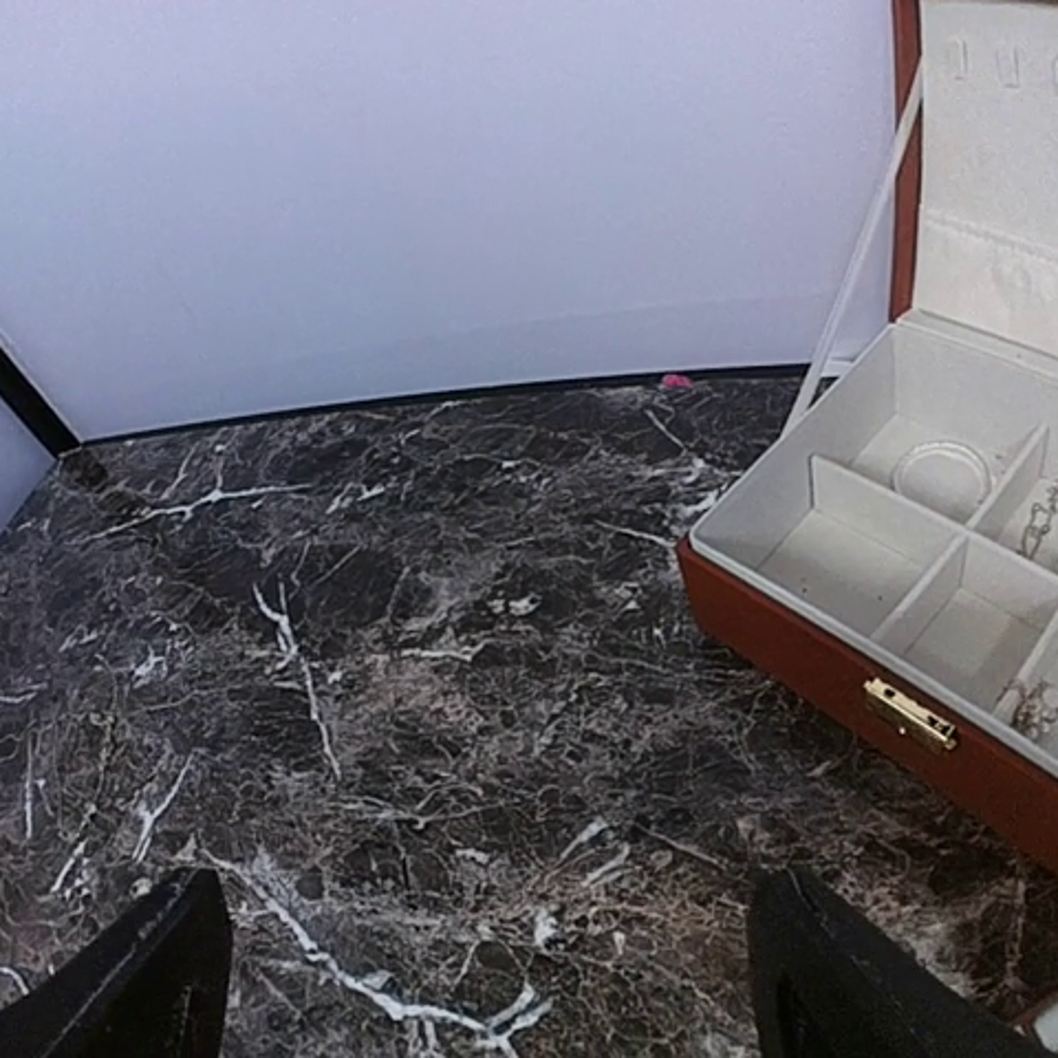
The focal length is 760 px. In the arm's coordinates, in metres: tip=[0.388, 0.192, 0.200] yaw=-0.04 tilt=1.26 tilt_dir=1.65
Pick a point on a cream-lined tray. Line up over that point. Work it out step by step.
Cream-lined tray: pixel (995, 651)
Going straight down, the gripper lands at: (681, 1036)
Offset right in the picture ≈ 0.154 m
Offset up in the picture ≈ 0.119 m
Picture right, in the arm's axes = (cos(yaw), sin(yaw)) = (cos(-0.04), sin(-0.04)) = (0.999, -0.040)
Picture up, in the arm's axes = (-sin(yaw), cos(yaw)) = (0.040, 0.999)
Move = offset right × picture right + offset up × picture up = 0.154 × (0.999, -0.040) + 0.119 × (0.040, 0.999) = (0.159, 0.113) m
Target = tip + move = (0.388, 0.192) + (0.159, 0.113) = (0.547, 0.305) m
Length of the move = √(0.159² + 0.113²) = 0.195 m
Lined up already (within 0.02 m)? 0.195 ≥ 0.02, so no
